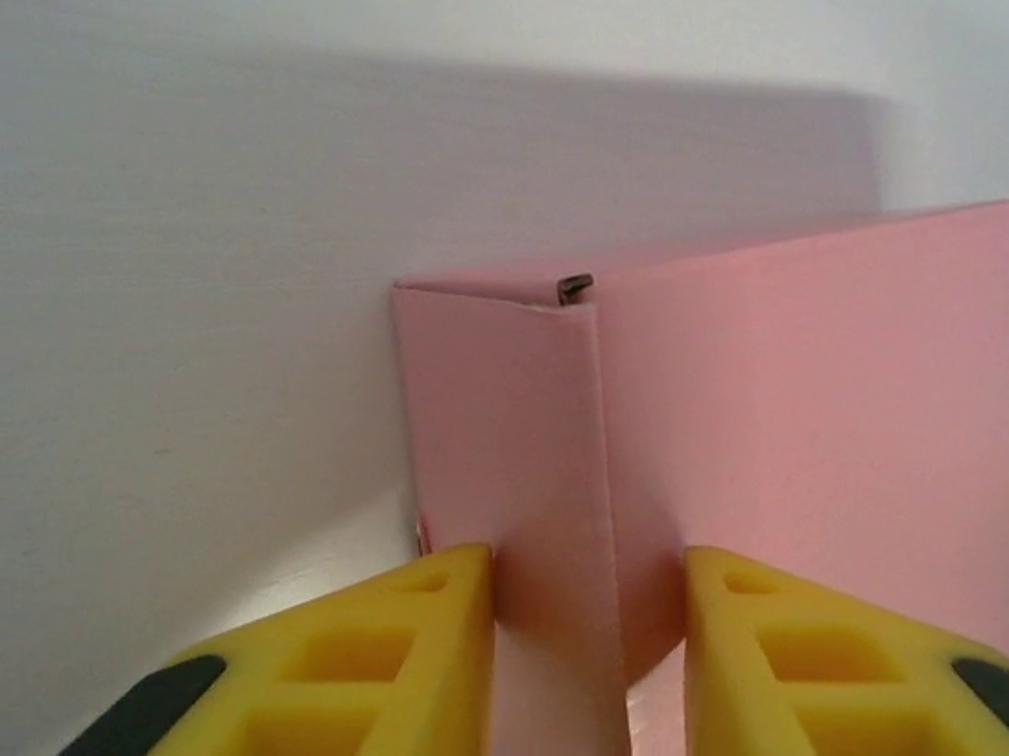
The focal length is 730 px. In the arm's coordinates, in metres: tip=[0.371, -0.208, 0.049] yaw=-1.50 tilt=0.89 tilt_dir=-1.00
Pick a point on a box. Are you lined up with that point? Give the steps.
Box: pixel (830, 425)
Where the gripper would land, going straight down: (599, 581)
Gap right in the picture ≈ 0.046 m
Gap up in the picture ≈ 0.015 m
Picture right, in the arm's axes = (cos(yaw), sin(yaw)) = (cos(-1.50), sin(-1.50)) = (0.071, -0.997)
Picture up, in the arm's axes = (-sin(yaw), cos(yaw)) = (0.997, 0.071)
Move = gap right × picture right + gap up × picture up = 0.046 × (0.071, -0.997) + 0.015 × (0.997, 0.071) = (0.018, -0.045) m
Target = tip + move = (0.371, -0.208) + (0.018, -0.045) = (0.389, -0.253) m
Length of the move = √(0.018² + (-0.045)²) = 0.048 m
Lined up (within 0.02 m)? 0.048 ≥ 0.02, so no
